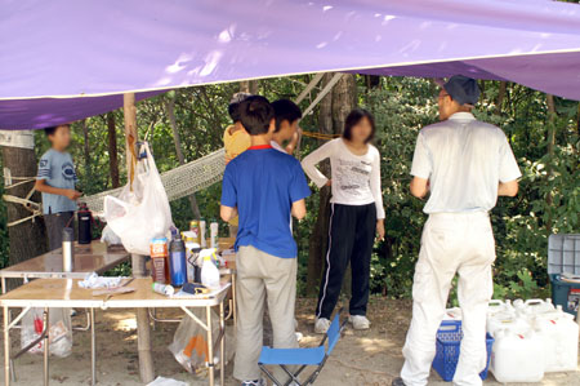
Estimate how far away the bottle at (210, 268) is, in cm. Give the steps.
Opposite edges: (206, 248), (211, 289)
Real span ≈ 22.4 cm
Span in the image = √((211 - 206)² + (289 - 248)²) = 41 px
Focal length ≈ 680 px
Depth = focal length × real span / span in the image = 680 × 22.4 / 41 = 371.5 cm
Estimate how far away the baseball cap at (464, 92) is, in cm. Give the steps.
Opposite edges: (444, 89), (480, 89)
Real span ≈ 20.9 cm
Span in the image = 480 - 444 = 36 px
Depth = focal length × real span / span in the image = 680 × 20.9 / 36 = 394.8 cm
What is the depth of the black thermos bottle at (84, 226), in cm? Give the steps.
Opposite edges: (84, 202), (85, 244)
Real span ≈ 32.2 cm
Span in the image = √((85 - 84)² + (244 - 202)²) = 42 px
Depth = focal length × real span / span in the image = 680 × 32.2 / 42 = 521.3 cm
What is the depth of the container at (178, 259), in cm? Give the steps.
Opposite edges: (176, 230), (179, 287)
Real span ≈ 31.3 cm
Span in the image = √((179 - 176)² + (287 - 230)²) = 57 px
Depth = focal length × real span / span in the image = 680 × 31.3 / 57 = 373.4 cm
